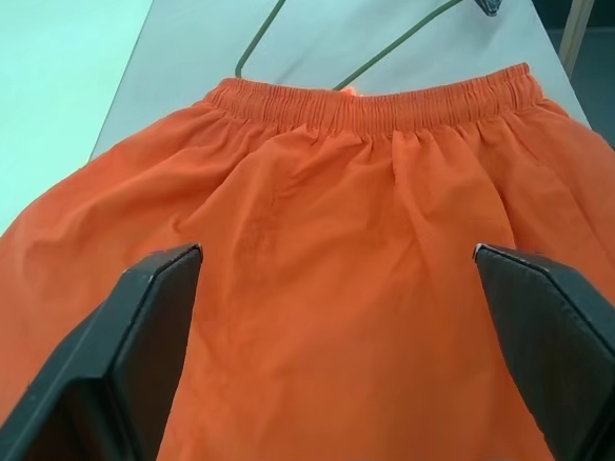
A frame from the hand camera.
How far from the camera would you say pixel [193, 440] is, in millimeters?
That's 192 mm.
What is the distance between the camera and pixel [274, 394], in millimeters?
196 mm.
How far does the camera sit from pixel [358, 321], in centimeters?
Somewhere near 20.4 cm.
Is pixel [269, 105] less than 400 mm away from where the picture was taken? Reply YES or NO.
YES.
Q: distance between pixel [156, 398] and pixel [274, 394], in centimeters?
Roughly 13.4 cm in a straight line.
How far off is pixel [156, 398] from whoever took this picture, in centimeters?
Roughly 7.2 cm from the viewpoint.
